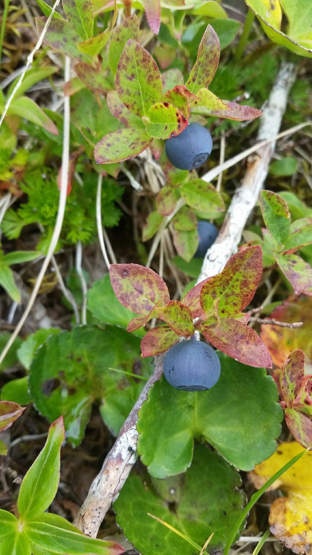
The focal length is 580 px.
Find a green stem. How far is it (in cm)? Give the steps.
Location: (244, 35)
Opposite edges: (236, 61), (251, 10)
Size in the image = √((251 - 236)² + (61 - 10)²) = 53 px
Real size ≈ 1.1 cm
Depth = focal length · real size / size in the image = 580 · 1.1 / 53 = 12.0 cm
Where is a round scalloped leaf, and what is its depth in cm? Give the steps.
Location: (211, 420)
Opposite edges: (139, 440), (276, 402)
Size in the image = √((276 - 139)² + (440 - 402)²) = 142 px
Real size ≈ 2.4 cm
Depth = focal length · real size / size in the image = 580 · 2.4 / 142 = 9.8 cm
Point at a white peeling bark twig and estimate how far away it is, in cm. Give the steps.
Location: (211, 267)
Opposite edges: (87, 533), (294, 74)
Size in the image = √((294 - 87)² + (533 - 74)²) = 504 px
Real size ≈ 9.3 cm
Depth = focal length · real size / size in the image = 580 · 9.3 / 504 = 10.7 cm
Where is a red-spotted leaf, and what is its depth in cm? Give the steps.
Location: (138, 80)
Opposite edges: (131, 40), (155, 135)
Size in the image = √((155 - 131)² + (135 - 40)²) = 98 px
Real size ≈ 1.5 cm
Depth = focal length · real size / size in the image = 580 · 1.5 / 98 = 8.9 cm
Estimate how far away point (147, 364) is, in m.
0.109
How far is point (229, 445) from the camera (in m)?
0.095
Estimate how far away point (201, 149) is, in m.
0.094
